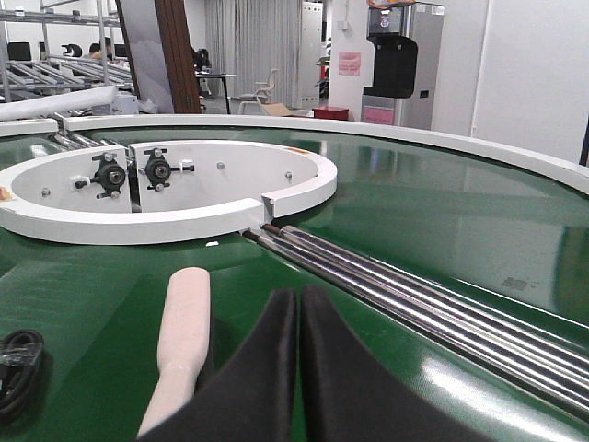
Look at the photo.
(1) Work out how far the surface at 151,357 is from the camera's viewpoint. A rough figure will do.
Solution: Around 399mm.
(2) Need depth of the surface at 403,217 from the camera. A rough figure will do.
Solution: Maybe 758mm.
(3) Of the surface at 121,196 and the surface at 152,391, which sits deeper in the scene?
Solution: The more distant is the surface at 121,196.
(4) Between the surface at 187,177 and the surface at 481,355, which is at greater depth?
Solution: The surface at 187,177 is farther.
